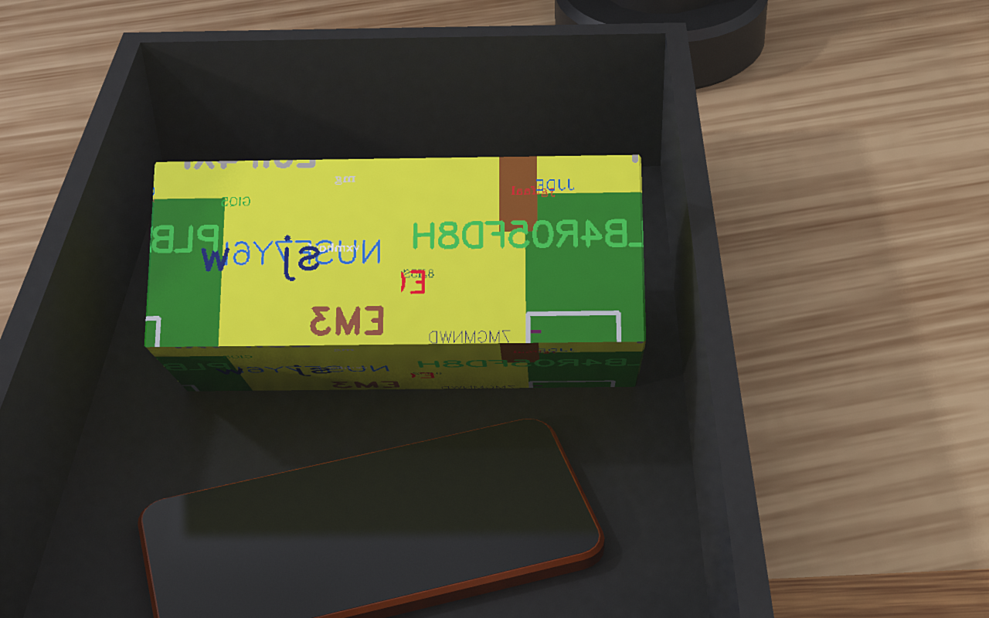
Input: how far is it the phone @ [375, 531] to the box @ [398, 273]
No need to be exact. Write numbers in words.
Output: ninety-five millimetres
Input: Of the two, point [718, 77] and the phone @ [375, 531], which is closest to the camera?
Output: the phone @ [375, 531]
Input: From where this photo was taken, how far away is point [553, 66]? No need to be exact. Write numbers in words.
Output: seven hundred fifty-seven millimetres
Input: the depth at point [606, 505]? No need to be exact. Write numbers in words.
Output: six hundred twelve millimetres
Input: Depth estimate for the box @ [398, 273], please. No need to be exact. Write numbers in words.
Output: six hundred six millimetres
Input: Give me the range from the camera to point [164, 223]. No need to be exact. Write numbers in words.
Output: six hundred fifteen millimetres
